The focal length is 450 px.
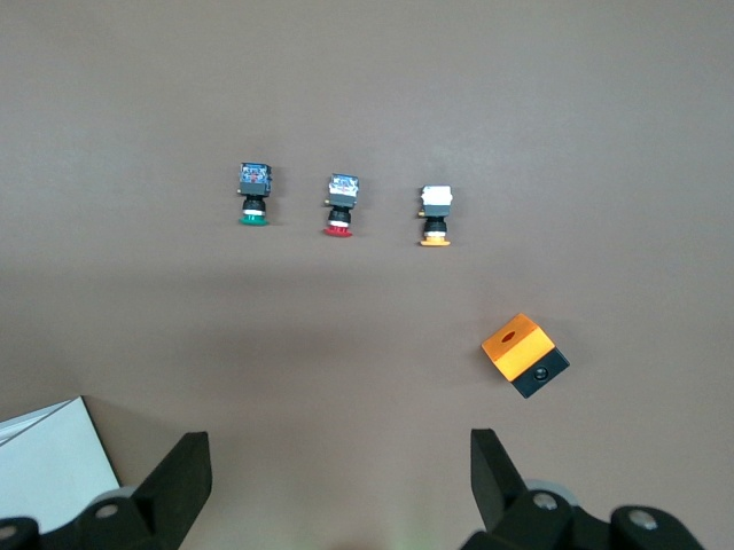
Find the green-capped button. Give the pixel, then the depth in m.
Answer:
(255,195), 0.573 m

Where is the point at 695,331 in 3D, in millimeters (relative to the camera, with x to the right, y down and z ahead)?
(454, 77, 613)

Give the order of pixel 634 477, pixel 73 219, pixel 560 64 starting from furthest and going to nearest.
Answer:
1. pixel 634 477
2. pixel 73 219
3. pixel 560 64

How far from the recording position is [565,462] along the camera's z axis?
65.2cm

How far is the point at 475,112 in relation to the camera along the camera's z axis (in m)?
0.574

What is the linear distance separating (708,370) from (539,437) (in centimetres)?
25.3

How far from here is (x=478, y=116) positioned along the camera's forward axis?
574 millimetres

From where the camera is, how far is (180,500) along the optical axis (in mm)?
126

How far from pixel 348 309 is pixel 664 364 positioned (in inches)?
17.89

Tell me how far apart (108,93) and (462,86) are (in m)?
0.465

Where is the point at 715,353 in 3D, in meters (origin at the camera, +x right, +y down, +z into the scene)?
(0.485, 0.108, 0.617)

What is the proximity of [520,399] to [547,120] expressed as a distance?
0.386 m

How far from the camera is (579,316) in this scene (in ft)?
2.019

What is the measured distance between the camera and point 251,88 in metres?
0.577

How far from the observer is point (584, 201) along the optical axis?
1.932 feet

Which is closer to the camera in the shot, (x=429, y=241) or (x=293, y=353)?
(x=429, y=241)

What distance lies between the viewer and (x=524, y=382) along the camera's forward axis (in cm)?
55.4

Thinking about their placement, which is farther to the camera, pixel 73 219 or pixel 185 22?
pixel 73 219
